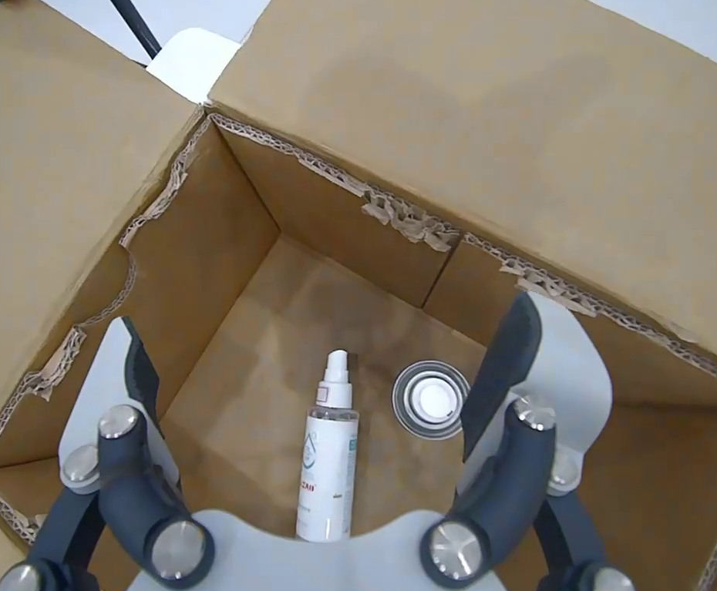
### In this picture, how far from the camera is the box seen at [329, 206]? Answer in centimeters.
22.0

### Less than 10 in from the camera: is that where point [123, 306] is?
yes

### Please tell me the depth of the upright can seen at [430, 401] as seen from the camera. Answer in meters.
0.295

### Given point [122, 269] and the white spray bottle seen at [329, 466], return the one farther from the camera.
white spray bottle seen at [329, 466]

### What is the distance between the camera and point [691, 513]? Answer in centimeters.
16.8

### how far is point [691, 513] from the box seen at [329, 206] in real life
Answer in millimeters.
232

